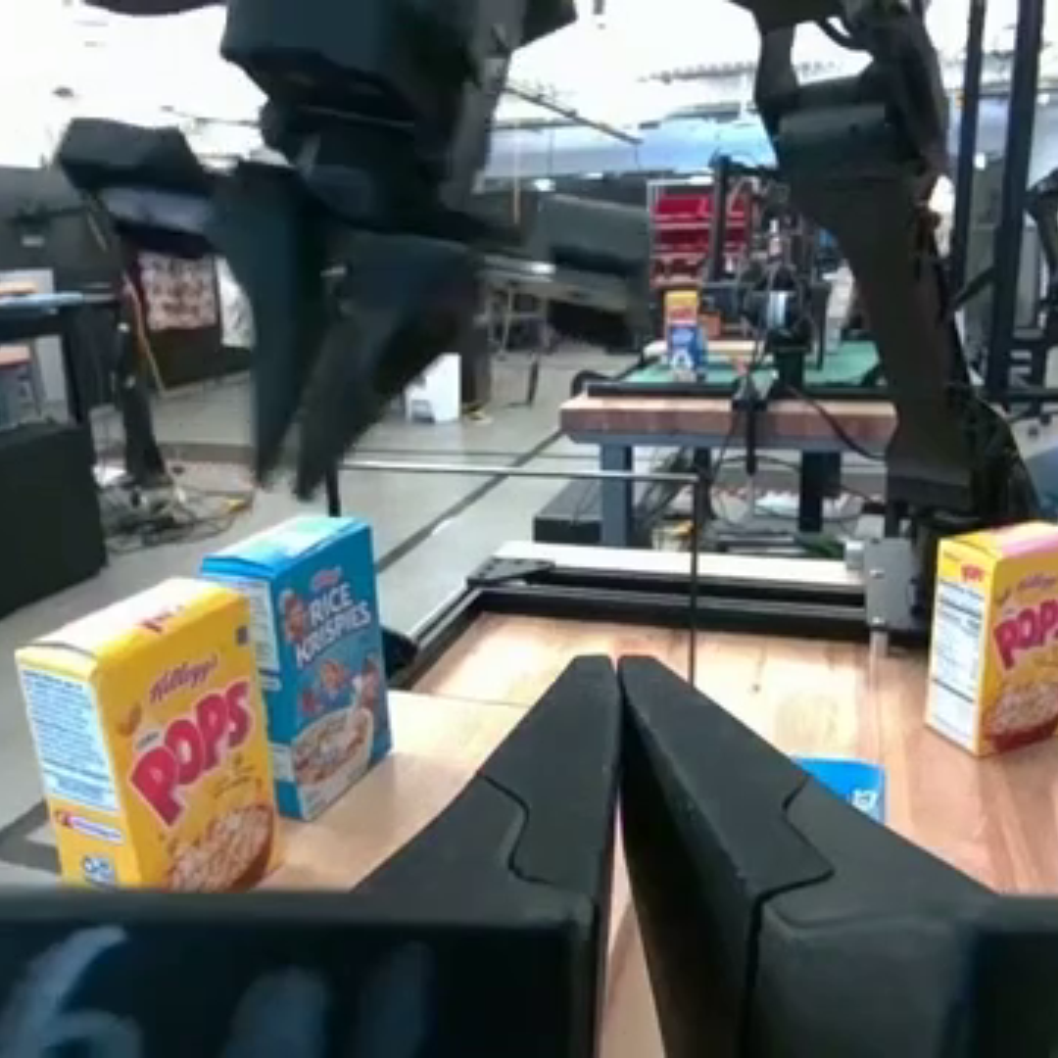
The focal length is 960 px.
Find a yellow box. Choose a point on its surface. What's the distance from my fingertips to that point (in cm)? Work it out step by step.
Where the fingertips would meet: at (627, 704), depth ~ 11.0 cm
Yellow box: at (142, 700), depth ~ 32.8 cm
Ahead = object depth - fingertip depth = 32.8 - 11.0 = 21.8 cm
Right of the fingertips ~ -14.7 cm
Down from the fingertips ~ 3.7 cm
Straight-line distance = sqrt(ahead**2 + right**2 + down**2) = sqrt(21.8**2 + (-14.7)**2 + 3.7**2) = 26.6 cm
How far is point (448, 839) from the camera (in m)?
0.06
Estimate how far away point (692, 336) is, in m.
2.19
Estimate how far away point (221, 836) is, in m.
0.37
